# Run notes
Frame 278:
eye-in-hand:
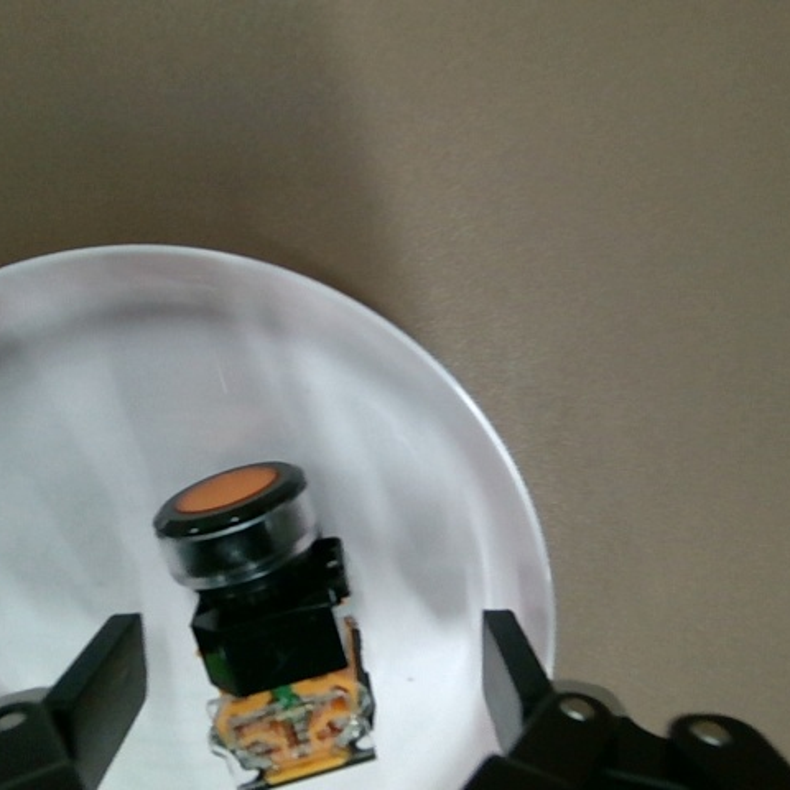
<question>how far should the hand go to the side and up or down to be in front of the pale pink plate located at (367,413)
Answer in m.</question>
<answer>0.014 right, 0.056 up</answer>
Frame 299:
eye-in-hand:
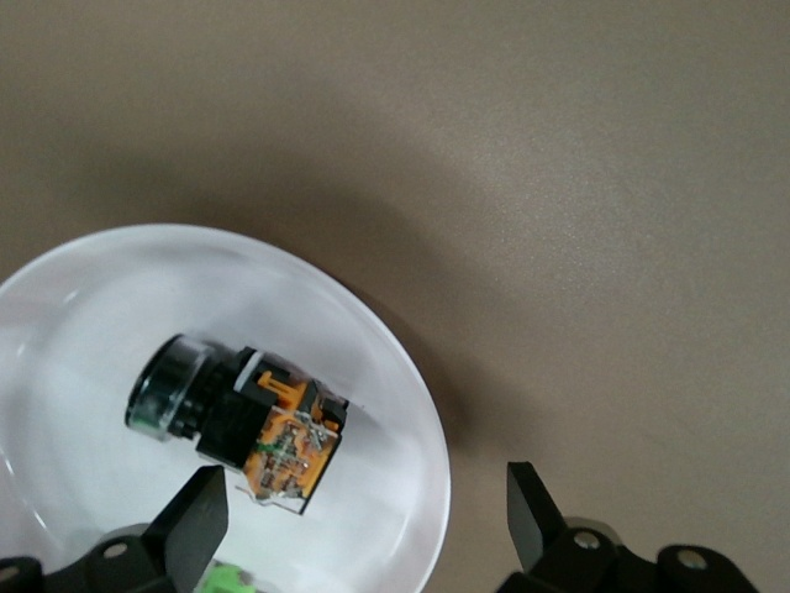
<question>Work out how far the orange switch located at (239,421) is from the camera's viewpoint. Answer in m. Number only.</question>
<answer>0.154</answer>
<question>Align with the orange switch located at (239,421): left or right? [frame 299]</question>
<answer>left</answer>
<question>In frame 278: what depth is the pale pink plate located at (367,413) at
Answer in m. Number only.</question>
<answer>0.155</answer>
